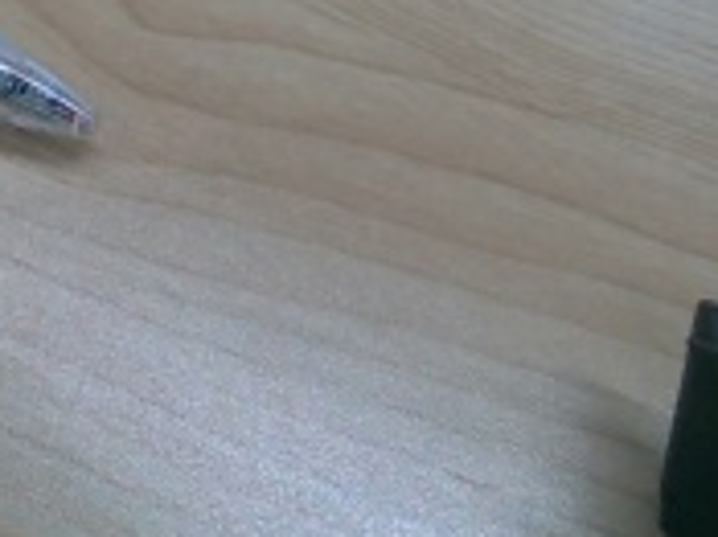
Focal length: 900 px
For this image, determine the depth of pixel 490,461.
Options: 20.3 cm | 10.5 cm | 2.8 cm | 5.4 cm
10.5 cm
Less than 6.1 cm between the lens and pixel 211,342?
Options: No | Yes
No
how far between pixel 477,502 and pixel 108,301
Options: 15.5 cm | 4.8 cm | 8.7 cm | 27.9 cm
4.8 cm
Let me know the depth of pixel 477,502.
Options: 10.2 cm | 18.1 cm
10.2 cm
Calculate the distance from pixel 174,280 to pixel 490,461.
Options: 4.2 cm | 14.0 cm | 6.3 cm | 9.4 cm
4.2 cm
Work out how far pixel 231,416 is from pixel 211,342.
0.9 cm
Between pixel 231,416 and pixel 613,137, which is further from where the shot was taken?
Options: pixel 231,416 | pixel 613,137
pixel 613,137
